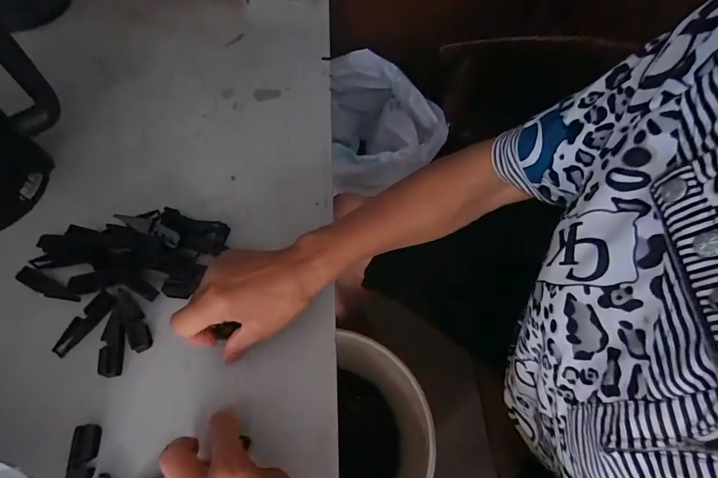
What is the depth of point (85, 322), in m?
0.34
